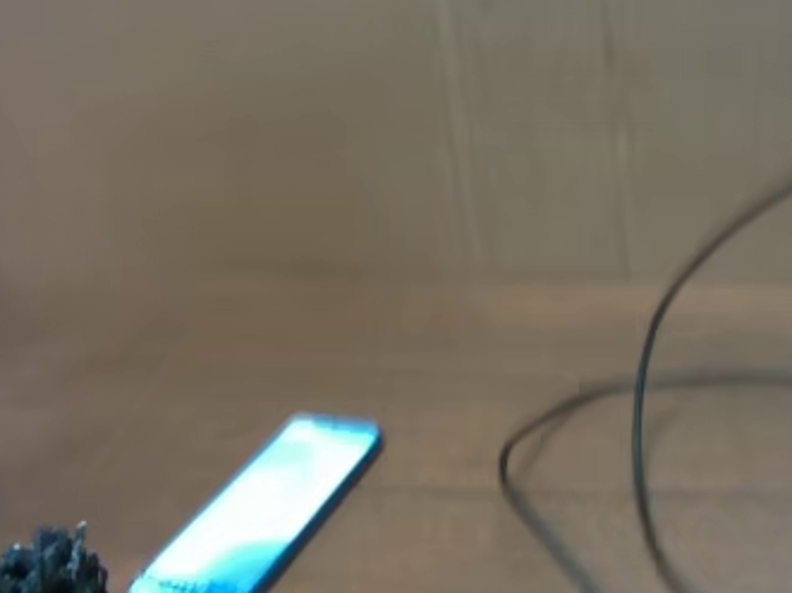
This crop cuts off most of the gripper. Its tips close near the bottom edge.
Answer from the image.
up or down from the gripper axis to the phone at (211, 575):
down
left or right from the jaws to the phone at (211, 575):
left
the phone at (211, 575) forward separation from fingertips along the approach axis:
0.24 m
